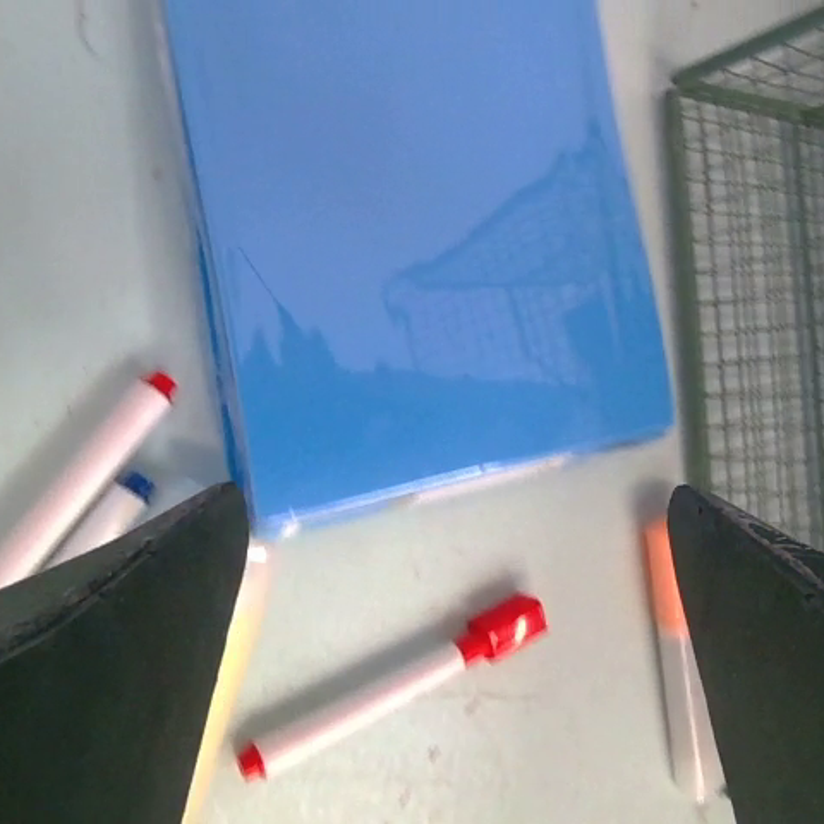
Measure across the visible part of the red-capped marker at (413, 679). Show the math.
Actual size ≈ 10.4 cm
Endpoints: (243, 773), (542, 608)
Size in the image = sqrt((542 - 243)^2 + (773 - 608)^2) = 342 px
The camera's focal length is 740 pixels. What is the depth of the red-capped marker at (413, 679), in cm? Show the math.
Distance from the camera = focal length * actual size / size in the image = 740 * 10.4 / 342 = 22.5 cm
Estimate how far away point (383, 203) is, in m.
0.210
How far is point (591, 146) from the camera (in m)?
0.259
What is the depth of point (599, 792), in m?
0.278
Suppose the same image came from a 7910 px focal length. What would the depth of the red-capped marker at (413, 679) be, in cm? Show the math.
Distance from the camera = focal length * actual size / size in the image = 7910 * 10.4 / 342 = 240.5 cm
